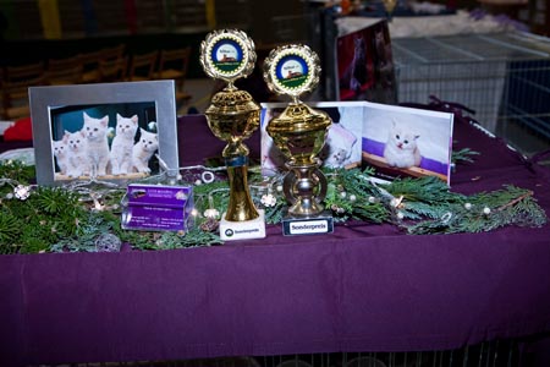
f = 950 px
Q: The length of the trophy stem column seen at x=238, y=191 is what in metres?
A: 0.08 metres
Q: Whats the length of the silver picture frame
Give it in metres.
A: 0.21 metres
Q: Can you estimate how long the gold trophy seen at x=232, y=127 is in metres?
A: 0.27 metres
